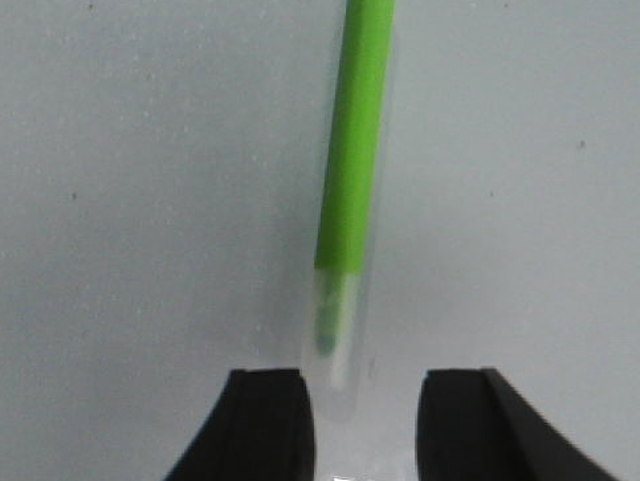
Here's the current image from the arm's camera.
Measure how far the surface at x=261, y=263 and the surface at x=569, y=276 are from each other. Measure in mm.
Approximately 103 mm.
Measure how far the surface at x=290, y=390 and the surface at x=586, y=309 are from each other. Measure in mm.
Approximately 146 mm.
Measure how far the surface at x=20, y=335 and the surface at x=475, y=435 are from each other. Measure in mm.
Approximately 161 mm.
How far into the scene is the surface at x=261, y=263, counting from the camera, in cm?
Approximately 21.3 cm.
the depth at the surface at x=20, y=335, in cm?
Approximately 20.7 cm.
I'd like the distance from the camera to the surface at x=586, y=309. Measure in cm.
Approximately 21.6 cm.
